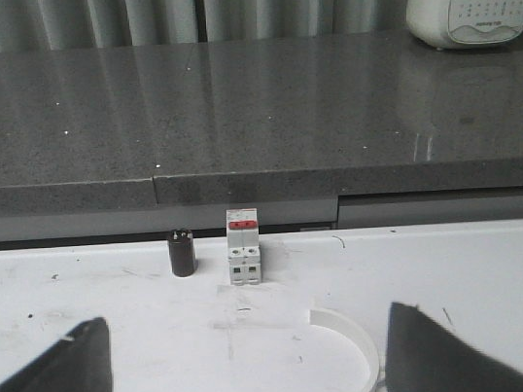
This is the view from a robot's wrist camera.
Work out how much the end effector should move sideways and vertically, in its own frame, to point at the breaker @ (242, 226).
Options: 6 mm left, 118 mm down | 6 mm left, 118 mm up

6 mm left, 118 mm down

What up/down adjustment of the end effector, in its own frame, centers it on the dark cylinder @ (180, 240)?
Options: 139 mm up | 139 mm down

139 mm down

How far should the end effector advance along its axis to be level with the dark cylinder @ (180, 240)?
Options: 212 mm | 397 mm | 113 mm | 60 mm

397 mm

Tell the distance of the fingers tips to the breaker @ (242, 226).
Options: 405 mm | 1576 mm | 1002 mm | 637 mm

405 mm

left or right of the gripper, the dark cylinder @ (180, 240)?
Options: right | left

left

